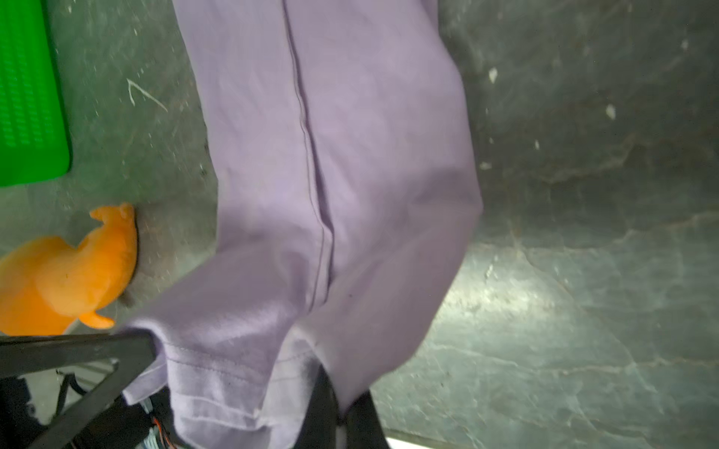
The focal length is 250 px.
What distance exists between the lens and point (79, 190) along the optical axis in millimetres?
350

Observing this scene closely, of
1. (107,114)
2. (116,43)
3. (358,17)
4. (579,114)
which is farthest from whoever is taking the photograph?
(107,114)

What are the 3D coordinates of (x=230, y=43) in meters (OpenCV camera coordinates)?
(-0.090, -0.137, 0.202)

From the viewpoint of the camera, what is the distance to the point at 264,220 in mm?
219

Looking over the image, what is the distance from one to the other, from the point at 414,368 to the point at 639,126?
188 mm

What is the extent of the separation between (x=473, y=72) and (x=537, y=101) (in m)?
0.04

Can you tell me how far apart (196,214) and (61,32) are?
28.7 centimetres

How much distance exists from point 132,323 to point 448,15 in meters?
0.25

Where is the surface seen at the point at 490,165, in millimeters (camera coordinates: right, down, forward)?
(89, -34, 152)

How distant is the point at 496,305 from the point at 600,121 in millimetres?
110

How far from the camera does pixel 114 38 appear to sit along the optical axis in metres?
0.27

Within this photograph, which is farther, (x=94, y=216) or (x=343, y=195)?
(x=94, y=216)

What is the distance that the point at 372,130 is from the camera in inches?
6.44

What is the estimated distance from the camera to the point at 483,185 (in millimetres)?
155

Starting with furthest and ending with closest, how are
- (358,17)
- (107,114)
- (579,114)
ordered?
(107,114) → (358,17) → (579,114)

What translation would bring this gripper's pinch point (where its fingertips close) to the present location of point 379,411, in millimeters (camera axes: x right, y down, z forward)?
(32, 96, 116)

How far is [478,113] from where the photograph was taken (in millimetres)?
150

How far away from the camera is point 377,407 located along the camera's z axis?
21.1 cm

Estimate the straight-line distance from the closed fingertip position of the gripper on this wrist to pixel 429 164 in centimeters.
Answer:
11.6

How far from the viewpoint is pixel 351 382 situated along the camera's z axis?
3.04 inches

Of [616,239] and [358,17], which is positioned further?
[358,17]

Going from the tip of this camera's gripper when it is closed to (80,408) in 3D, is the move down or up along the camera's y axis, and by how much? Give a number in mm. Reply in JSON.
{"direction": "down", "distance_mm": 32}

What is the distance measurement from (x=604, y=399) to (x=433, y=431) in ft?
0.36

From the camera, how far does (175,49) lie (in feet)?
0.78

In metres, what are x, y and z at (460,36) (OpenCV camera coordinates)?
(0.069, -0.104, 0.147)

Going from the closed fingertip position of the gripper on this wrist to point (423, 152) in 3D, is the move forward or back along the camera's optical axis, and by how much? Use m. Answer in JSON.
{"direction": "forward", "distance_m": 0.059}

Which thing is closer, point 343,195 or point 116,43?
point 343,195
